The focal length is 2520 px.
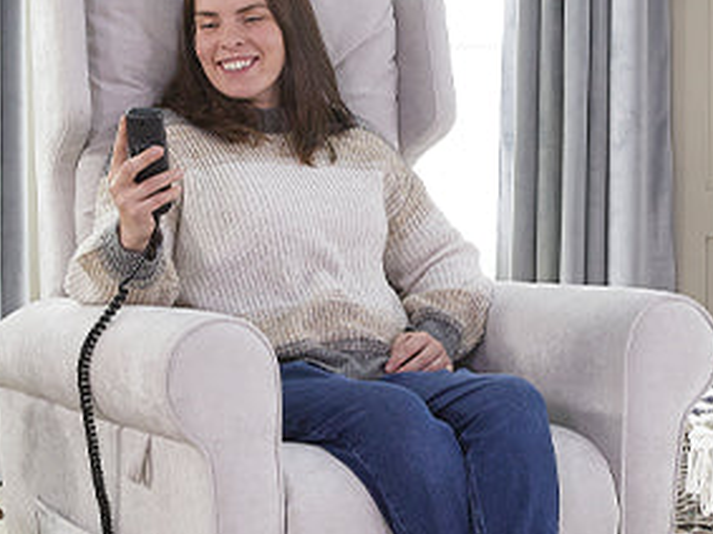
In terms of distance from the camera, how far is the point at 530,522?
291 cm

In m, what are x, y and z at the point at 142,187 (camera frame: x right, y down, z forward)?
(-0.27, -0.10, 3.18)

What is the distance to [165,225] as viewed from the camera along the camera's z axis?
10.7 ft

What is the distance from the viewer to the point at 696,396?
125 inches

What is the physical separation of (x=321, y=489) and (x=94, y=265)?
495 millimetres

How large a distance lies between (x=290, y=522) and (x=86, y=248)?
542mm

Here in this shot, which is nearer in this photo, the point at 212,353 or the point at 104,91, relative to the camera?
the point at 212,353

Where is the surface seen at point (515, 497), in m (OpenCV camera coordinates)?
(0.18, 0.27, 2.93)

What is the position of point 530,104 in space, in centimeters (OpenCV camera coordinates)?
(35, -33, 512)

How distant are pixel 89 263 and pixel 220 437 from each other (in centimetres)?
46

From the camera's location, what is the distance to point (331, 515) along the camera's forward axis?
9.57ft

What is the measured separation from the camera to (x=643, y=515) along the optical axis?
10.3 ft

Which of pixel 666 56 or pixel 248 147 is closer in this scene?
pixel 248 147

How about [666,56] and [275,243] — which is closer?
[275,243]

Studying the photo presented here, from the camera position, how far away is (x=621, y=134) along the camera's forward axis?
16.4 feet

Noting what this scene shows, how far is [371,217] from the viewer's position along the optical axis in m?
3.42

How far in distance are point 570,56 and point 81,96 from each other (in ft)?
5.95

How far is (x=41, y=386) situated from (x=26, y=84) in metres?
2.14

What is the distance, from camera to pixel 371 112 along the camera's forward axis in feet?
11.9

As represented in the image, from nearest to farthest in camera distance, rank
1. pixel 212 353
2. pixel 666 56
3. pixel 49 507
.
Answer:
pixel 212 353 → pixel 49 507 → pixel 666 56

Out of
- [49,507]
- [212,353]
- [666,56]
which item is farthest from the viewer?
[666,56]

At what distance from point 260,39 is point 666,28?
1.75 meters

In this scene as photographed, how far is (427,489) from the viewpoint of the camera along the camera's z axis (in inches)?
115
